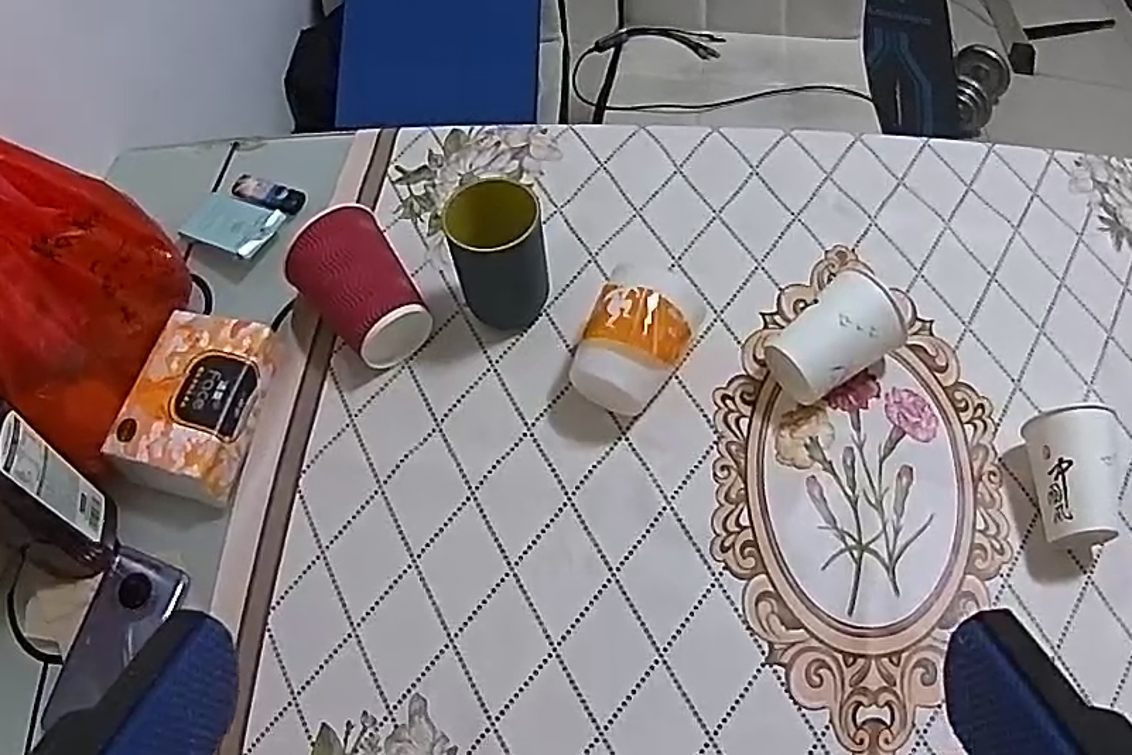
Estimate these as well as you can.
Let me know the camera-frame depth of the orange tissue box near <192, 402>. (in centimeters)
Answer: Somewhere near 58.3 centimeters.
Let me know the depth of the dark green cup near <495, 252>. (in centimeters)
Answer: Somewhere near 57.8 centimeters.
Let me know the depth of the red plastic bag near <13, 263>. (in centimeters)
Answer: Somewhere near 52.6 centimeters.
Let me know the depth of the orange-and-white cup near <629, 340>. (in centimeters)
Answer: Somewhere near 57.2 centimeters.
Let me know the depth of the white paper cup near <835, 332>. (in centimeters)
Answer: Somewhere near 57.5 centimeters.
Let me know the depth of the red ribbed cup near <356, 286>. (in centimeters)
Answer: Somewhere near 61.4 centimeters.
